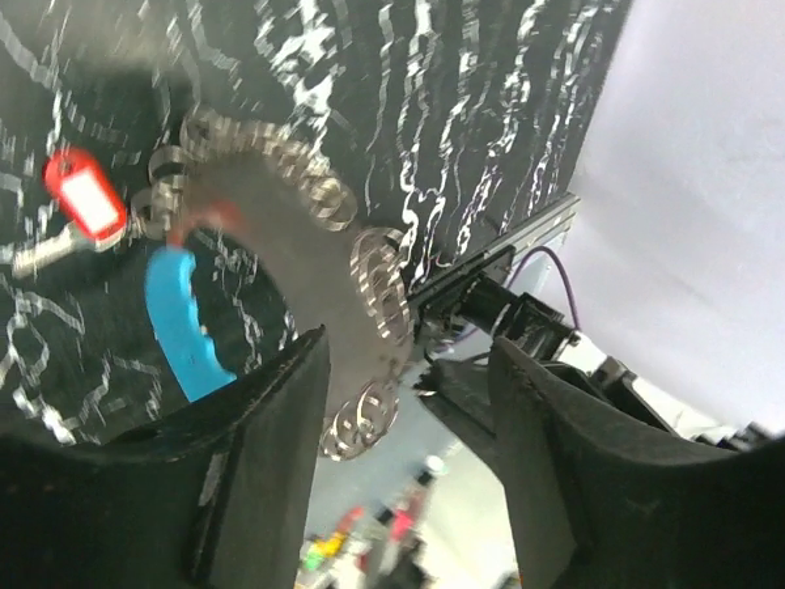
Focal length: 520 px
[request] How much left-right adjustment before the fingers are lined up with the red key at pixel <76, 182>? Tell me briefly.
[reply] Something like 0.151 m left.
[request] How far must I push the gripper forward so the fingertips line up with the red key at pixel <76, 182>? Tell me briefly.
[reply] 0.100 m along the approach axis.
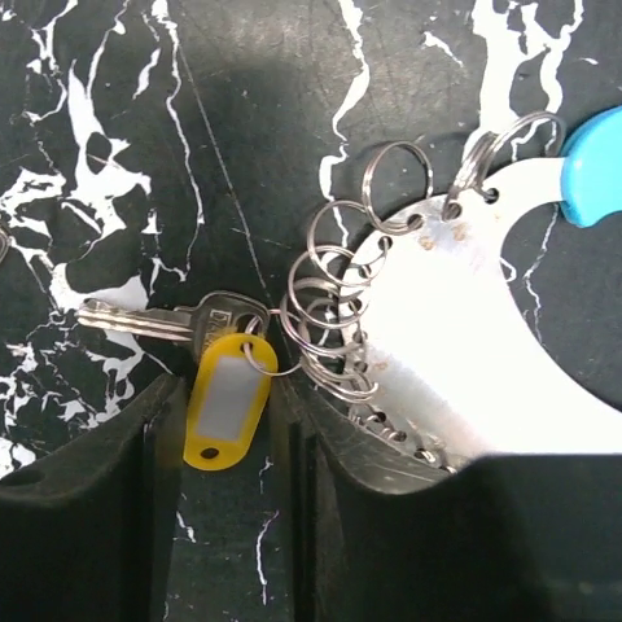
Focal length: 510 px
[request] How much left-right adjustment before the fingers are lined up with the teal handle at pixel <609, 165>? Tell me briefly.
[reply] Something like 0.098 m right.
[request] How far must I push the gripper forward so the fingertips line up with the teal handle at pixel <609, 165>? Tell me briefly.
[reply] 0.023 m along the approach axis.
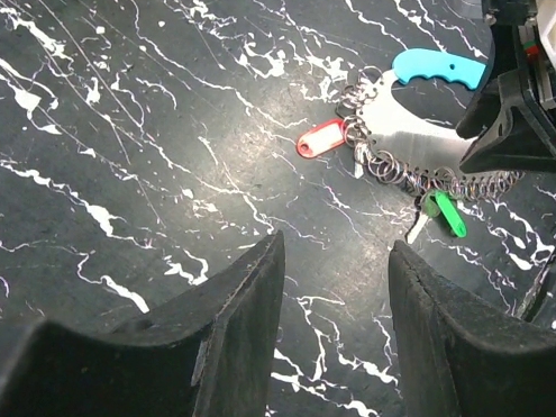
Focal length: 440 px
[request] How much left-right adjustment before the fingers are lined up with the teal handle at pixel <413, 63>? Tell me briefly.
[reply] Something like 0.072 m right.
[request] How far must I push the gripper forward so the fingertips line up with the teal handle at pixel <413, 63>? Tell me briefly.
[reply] 0.276 m along the approach axis.
